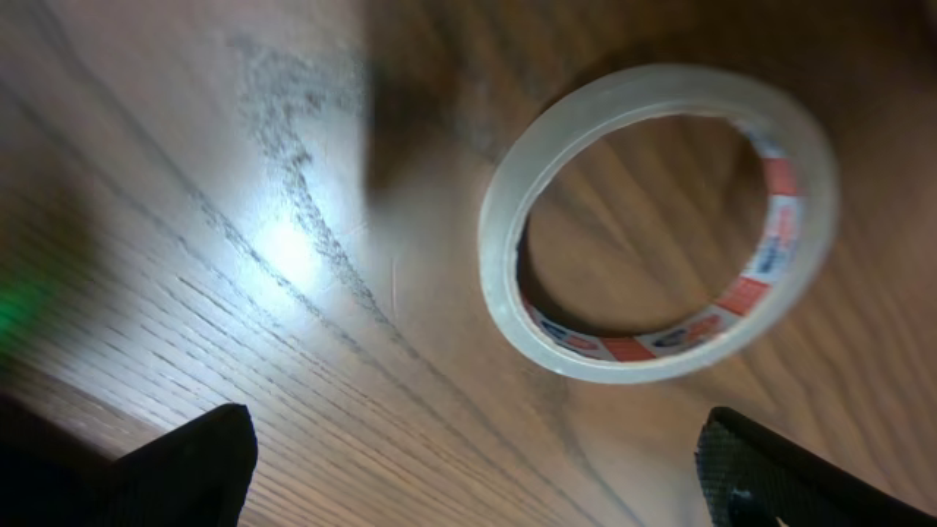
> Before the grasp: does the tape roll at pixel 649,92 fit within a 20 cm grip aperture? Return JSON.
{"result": true}
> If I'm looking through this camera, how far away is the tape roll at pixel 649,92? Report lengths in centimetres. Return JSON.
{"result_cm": 10.6}
